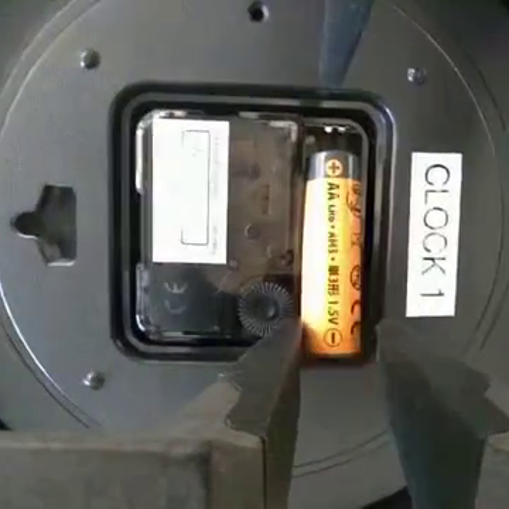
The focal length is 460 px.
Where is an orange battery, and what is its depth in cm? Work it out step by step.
Position in the image: (332, 218)
Edge pixels: (332, 150), (332, 357)
Apparent size = 357 − 150 = 207 px
Physical size ≈ 4.8 cm
Distance = focal length × physical size / apparent size = 460 × 4.8 / 207 = 10.7 cm
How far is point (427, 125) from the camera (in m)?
0.110
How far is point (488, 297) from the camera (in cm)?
11.7
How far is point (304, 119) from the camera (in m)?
0.111
